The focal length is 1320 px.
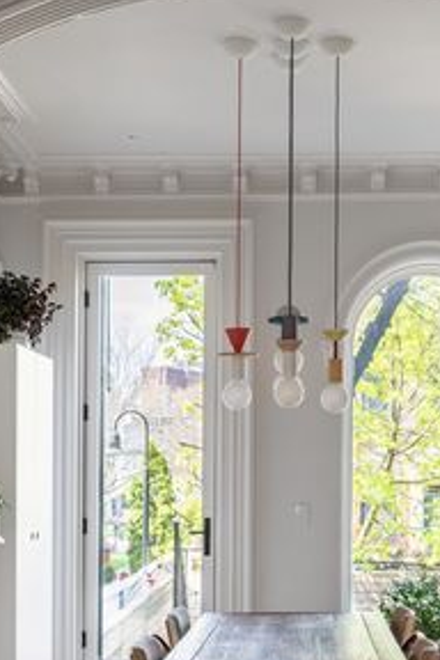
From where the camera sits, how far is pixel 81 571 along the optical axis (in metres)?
7.78

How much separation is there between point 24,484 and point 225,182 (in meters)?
2.19

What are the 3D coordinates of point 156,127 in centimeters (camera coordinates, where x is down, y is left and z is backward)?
(-106, 33, -700)

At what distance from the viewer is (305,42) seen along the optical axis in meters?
5.58

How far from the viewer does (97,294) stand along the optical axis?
7937 mm

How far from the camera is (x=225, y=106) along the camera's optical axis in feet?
21.5

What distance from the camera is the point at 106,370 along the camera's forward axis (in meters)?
7.92

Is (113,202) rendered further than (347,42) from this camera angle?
Yes

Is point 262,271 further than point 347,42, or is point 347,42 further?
point 262,271

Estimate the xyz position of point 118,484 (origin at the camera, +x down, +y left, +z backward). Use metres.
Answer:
(0.91, 0.60, -7.84)

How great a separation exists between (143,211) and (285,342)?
102 inches

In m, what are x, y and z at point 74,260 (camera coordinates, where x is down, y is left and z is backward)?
(-0.41, 0.85, -7.84)

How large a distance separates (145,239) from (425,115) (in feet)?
6.34

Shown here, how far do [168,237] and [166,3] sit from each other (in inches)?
107

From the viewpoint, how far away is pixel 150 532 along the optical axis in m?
7.77

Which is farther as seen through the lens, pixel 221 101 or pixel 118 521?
pixel 118 521

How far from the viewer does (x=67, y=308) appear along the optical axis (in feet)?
25.6

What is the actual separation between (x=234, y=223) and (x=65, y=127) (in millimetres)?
1227

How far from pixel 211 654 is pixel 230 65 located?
2.59m

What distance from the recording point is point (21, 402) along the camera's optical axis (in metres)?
6.64

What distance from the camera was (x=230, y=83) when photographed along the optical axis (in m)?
6.18
